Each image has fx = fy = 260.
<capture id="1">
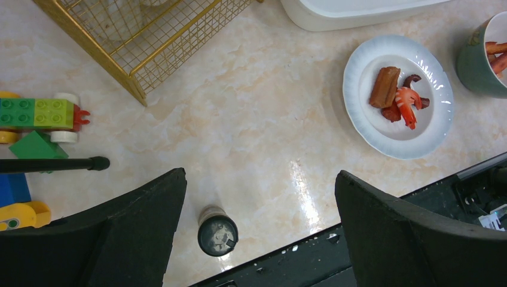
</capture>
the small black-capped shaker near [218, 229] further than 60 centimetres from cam nope
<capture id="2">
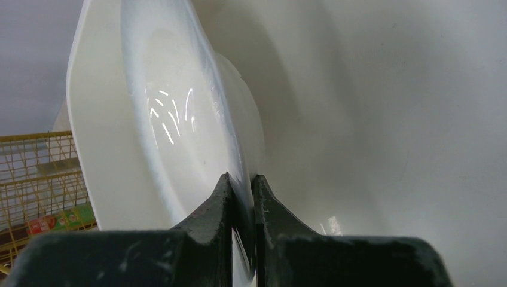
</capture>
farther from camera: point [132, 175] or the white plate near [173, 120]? point [132, 175]
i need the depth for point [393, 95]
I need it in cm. roughly 13.3 centimetres
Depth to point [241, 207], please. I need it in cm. roughly 11.2 centimetres
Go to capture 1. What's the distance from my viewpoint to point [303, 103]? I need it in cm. roughly 41.9 centimetres
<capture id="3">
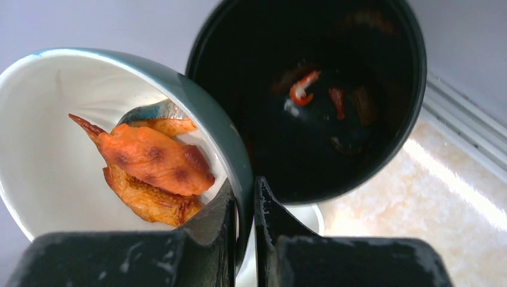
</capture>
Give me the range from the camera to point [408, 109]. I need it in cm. roughly 20.8 centimetres
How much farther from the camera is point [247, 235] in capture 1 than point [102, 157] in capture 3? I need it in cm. 18.4 centimetres
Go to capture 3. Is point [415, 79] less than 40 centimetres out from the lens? yep
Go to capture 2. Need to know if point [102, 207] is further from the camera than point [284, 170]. yep
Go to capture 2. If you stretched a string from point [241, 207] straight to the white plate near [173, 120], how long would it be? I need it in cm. roughly 13.5 centimetres
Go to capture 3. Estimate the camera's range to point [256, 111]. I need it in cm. roughly 42.1 centimetres
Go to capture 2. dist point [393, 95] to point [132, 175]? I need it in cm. roughly 23.6 centimetres
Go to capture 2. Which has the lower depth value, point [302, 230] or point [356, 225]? point [302, 230]
